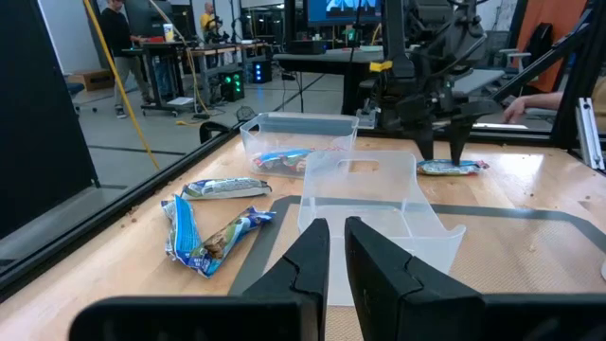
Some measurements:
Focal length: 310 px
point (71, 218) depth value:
1.99 m
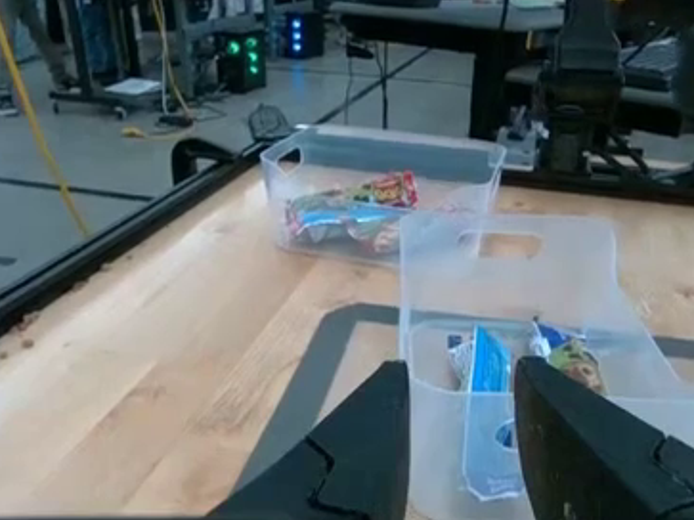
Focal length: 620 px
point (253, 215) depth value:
0.63 m
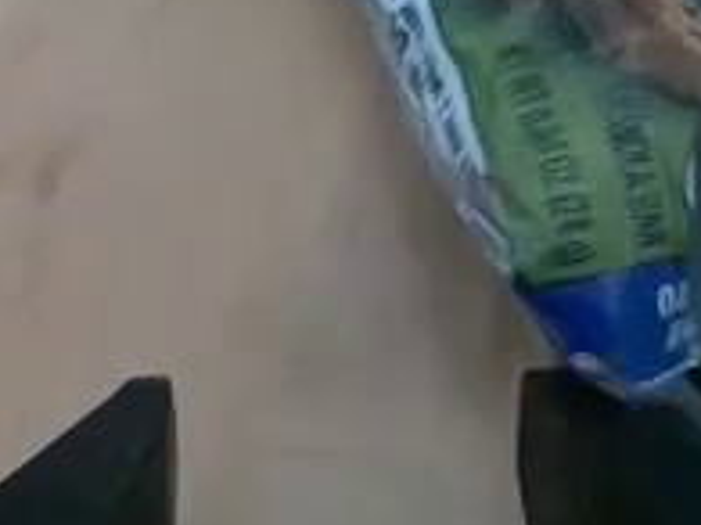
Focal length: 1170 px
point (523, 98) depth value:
0.10 m
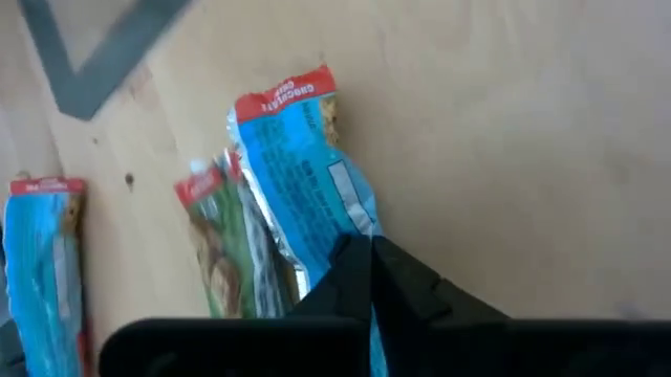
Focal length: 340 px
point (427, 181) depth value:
0.10 m
